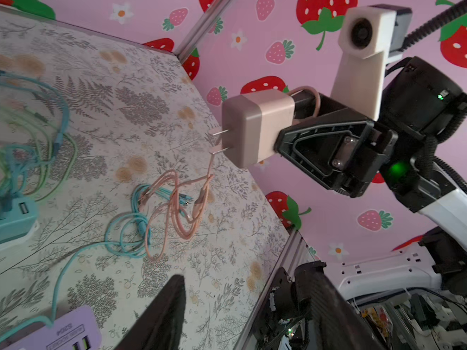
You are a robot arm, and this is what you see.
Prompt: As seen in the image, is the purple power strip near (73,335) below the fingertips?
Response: yes

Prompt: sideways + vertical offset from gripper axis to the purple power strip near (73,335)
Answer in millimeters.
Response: left: 192 millimeters, then down: 195 millimeters

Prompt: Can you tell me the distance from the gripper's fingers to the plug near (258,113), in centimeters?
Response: 9.1 centimeters

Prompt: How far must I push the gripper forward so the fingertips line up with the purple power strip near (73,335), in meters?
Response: 0.079 meters

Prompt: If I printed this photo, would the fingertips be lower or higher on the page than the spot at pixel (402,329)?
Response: higher

